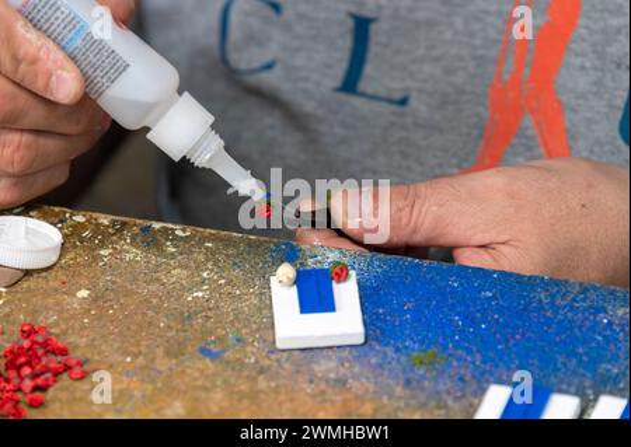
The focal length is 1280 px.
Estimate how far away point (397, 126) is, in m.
0.619
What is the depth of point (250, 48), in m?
0.626
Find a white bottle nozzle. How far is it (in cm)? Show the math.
Location: (201, 145)
Edge pixels: (164, 114), (264, 198)
Size in pixels = sqrt((264 - 164)^2 + (198 - 114)^2) = 131 px
Physical size: about 4.6 cm
Distance = focal length * physical size / size in pixels = 1280 * 4.6 / 131 = 44.9 cm
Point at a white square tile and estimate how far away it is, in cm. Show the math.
Location: (319, 322)
Edge pixels: (274, 320), (362, 317)
Size in pixels = sqrt((362 - 274)^2 + (320 - 317)^2) = 88 px
Physical size: about 2.9 cm
Distance = focal length * physical size / size in pixels = 1280 * 2.9 / 88 = 42.2 cm
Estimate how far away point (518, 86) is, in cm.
59.0
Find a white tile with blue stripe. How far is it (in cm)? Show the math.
Location: (530, 408)
Edge pixels: (481, 404), (579, 405)
Size in pixels = sqrt((579 - 481)^2 + (405 - 404)^2) = 98 px
Physical size: about 3.1 cm
Distance = focal length * physical size / size in pixels = 1280 * 3.1 / 98 = 40.5 cm
